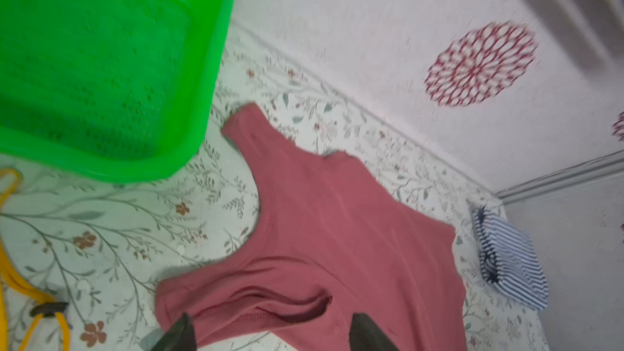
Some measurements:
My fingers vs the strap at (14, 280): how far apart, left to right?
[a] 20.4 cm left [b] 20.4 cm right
a
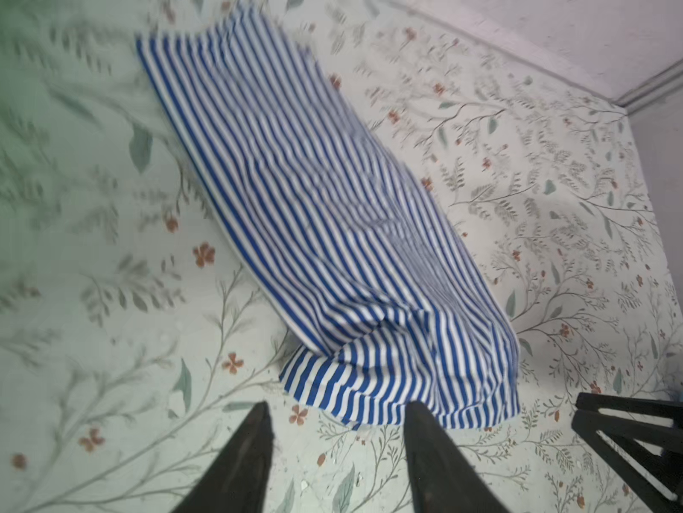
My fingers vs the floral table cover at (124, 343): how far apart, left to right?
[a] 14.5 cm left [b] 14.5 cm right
a
